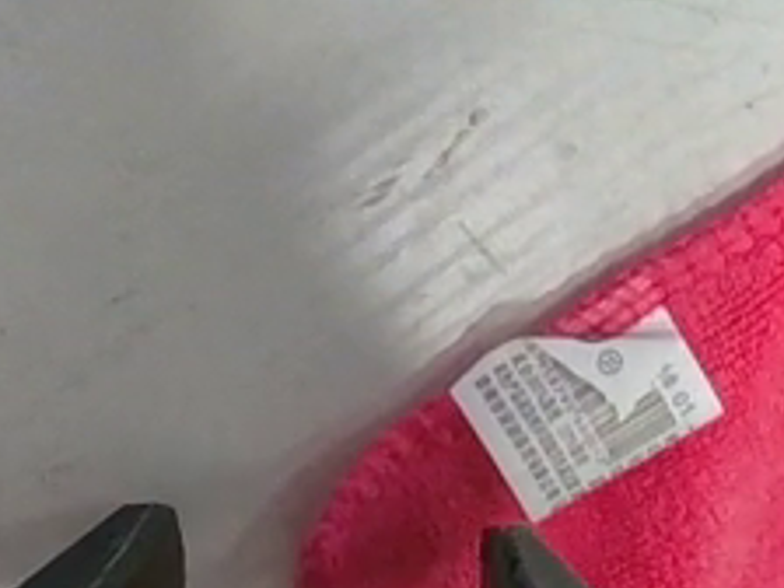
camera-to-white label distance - 15.2 cm.
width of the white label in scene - 2.4 cm.
